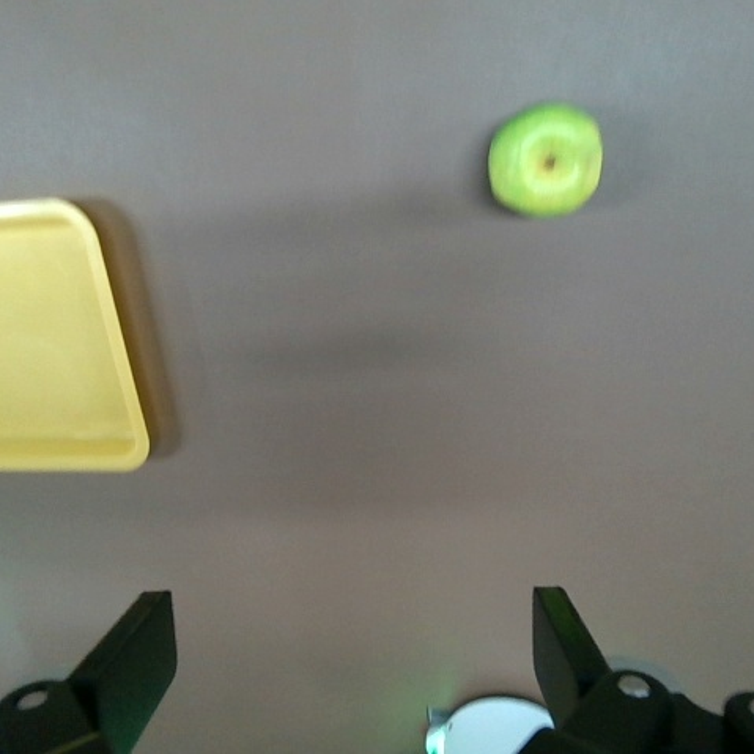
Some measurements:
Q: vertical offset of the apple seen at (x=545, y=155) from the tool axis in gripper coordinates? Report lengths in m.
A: 0.181 m up
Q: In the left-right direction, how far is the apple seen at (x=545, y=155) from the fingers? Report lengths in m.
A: 0.116 m right
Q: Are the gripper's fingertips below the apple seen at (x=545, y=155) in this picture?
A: yes
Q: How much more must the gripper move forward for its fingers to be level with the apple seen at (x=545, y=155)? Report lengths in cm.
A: around 26.9 cm
